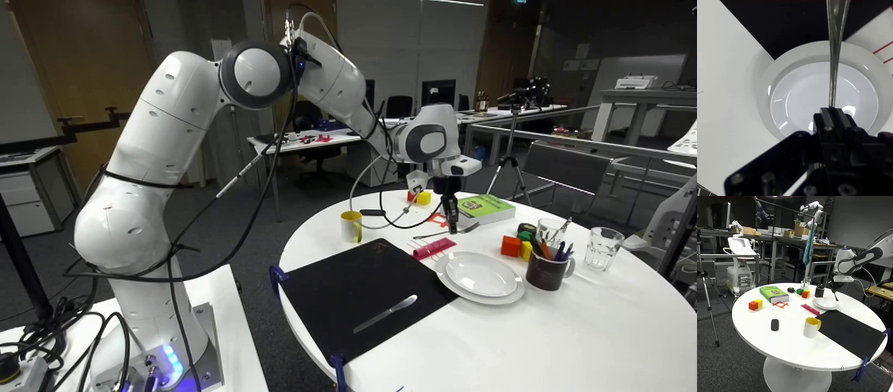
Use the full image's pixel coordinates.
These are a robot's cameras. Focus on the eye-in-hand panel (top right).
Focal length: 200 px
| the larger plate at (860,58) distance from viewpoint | 29.4 cm |
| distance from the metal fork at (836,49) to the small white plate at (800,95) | 18.8 cm |
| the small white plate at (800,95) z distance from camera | 34.4 cm |
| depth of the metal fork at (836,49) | 16.1 cm |
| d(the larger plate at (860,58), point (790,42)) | 10.9 cm |
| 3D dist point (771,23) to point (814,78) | 10.7 cm |
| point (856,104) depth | 34.6 cm |
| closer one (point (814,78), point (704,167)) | Point (814,78) |
